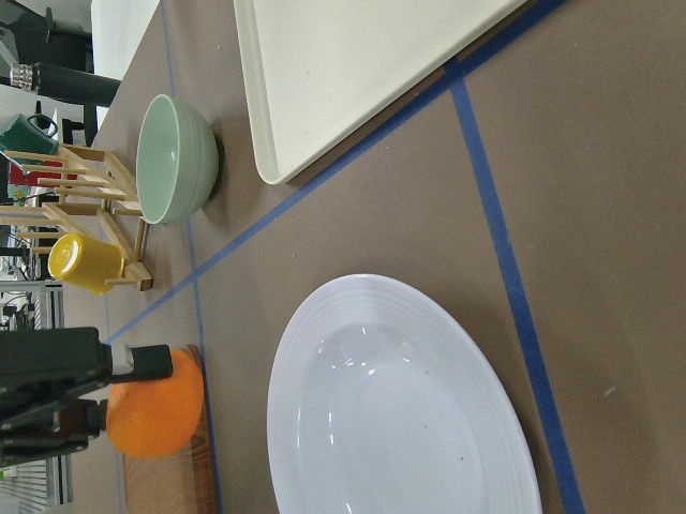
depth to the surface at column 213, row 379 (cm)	47.1
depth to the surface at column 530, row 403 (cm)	22.6
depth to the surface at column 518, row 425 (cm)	20.8
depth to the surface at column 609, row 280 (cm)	20.2
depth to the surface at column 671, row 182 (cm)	18.5
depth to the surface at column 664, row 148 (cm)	18.7
